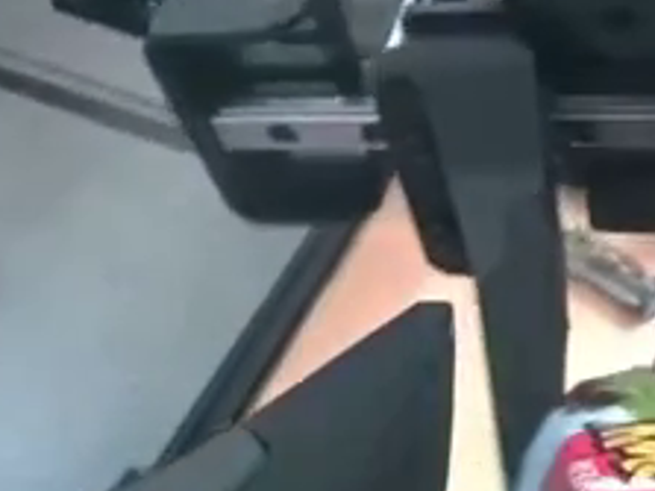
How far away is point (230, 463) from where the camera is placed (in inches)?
2.86

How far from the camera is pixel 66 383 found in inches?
61.39

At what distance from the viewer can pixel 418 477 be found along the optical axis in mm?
90

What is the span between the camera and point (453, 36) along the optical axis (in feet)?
0.539

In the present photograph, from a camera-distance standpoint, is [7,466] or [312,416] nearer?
[312,416]

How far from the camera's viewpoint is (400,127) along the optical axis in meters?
0.169

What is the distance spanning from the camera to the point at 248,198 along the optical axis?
21.5cm

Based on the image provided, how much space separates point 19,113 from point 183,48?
1.963 metres

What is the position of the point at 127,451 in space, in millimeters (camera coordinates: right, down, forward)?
(-272, 294, 1480)

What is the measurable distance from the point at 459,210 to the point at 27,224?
1739 millimetres

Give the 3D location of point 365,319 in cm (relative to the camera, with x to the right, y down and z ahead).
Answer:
(2.5, 4.2, 56.4)

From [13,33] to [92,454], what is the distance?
1163 millimetres

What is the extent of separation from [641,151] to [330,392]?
107mm

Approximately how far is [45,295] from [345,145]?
5.112 feet

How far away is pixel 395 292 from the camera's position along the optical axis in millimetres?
584

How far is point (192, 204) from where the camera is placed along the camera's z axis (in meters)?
1.916

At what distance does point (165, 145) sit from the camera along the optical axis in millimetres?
2041

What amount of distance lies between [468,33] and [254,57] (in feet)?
0.153

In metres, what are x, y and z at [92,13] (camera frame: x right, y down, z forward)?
(-0.165, -0.172, 0.747)
